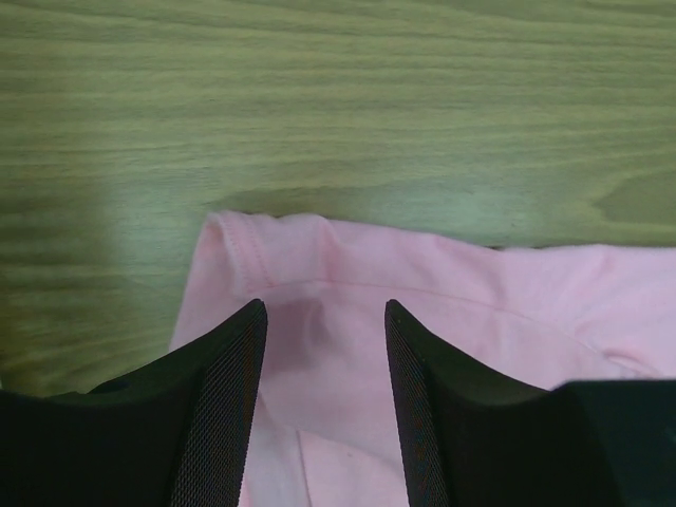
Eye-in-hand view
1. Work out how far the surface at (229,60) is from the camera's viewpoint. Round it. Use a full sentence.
The surface at (229,60) sits 18 centimetres from the camera.
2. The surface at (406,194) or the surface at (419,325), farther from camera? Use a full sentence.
Out of the surface at (406,194) and the surface at (419,325), the one further from the camera is the surface at (406,194).
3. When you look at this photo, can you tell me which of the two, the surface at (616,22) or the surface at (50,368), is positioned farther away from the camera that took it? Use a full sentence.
Of the surface at (616,22) and the surface at (50,368), the one farther from the camera is the surface at (616,22).
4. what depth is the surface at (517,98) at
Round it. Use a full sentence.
The surface at (517,98) is at a depth of 20 centimetres.
